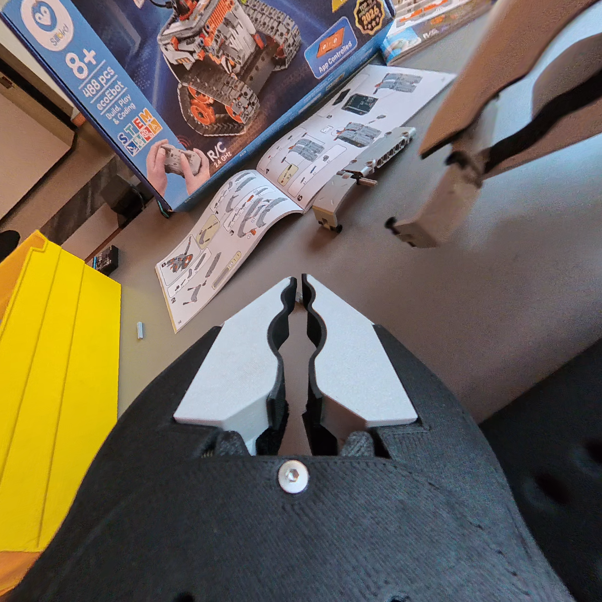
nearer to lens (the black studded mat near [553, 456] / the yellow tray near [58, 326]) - the black studded mat
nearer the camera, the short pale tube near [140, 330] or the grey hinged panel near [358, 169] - the grey hinged panel
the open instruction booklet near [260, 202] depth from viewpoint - 26.0 centimeters
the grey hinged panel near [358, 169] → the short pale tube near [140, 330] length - 28.0 centimeters
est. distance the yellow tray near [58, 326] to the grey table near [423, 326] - 31.9 centimeters
